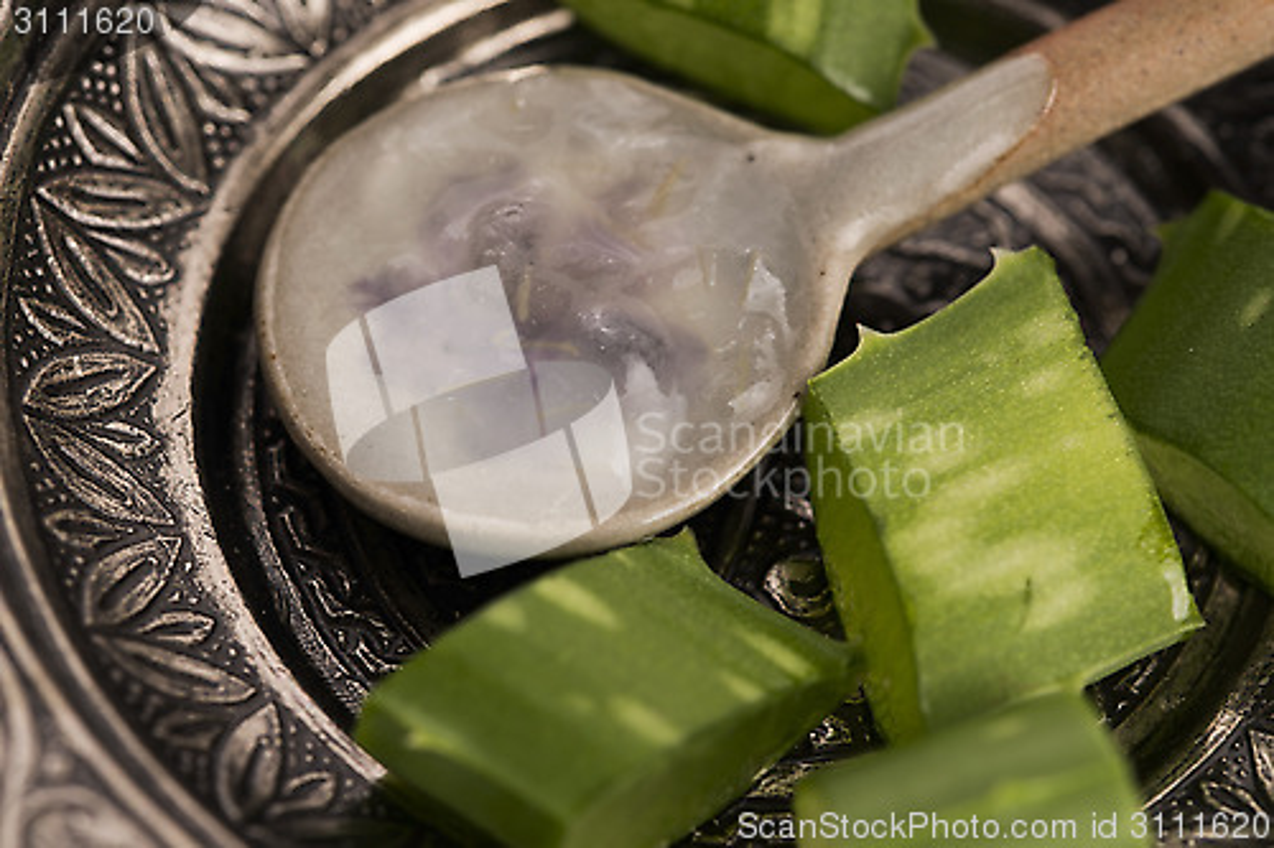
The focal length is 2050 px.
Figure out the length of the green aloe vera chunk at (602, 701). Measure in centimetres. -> Probably 3.7 centimetres.
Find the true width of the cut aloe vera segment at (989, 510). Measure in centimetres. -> roughly 3.2 centimetres
